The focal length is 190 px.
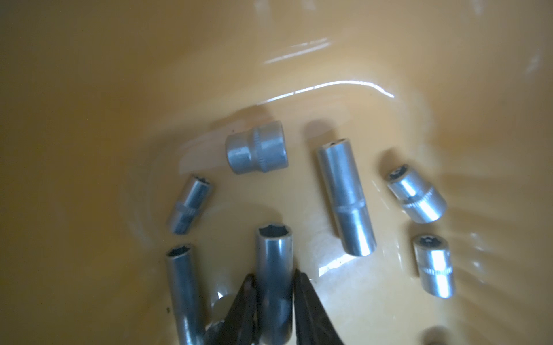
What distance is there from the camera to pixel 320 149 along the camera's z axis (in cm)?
8.3

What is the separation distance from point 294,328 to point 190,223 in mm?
71

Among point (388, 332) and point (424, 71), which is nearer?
point (424, 71)

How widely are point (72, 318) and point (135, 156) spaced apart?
0.185 ft

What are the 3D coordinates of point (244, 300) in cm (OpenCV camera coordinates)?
(-1.2, 4.7, 7.5)

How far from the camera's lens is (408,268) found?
0.102 meters

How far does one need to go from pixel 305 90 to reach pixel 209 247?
8.1 cm

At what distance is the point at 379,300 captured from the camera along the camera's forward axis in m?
0.103

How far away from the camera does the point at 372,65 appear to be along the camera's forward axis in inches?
3.04

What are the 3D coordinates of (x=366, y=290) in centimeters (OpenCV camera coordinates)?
(4.8, 5.9, 10.2)

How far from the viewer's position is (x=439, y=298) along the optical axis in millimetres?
103

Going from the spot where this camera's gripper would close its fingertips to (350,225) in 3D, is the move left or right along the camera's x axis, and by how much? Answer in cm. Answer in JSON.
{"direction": "right", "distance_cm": 3.2}

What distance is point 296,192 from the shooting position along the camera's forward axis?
9.3 cm

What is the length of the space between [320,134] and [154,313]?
10.8cm

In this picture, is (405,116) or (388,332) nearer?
(405,116)

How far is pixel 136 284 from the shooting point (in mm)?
85

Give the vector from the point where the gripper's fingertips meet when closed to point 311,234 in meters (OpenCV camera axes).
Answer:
(0.018, -0.021, 0.001)

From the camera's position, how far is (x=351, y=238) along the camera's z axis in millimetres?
85

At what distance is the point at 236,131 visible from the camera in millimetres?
87

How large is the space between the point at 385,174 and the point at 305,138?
4.2 cm

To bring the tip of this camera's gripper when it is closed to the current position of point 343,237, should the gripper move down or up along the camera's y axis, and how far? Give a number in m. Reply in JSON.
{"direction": "up", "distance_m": 0.023}

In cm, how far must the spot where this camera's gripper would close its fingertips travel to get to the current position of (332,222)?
3.9

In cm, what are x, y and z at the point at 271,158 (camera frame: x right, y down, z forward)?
(-0.2, -0.5, 7.4)

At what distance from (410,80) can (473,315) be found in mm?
107
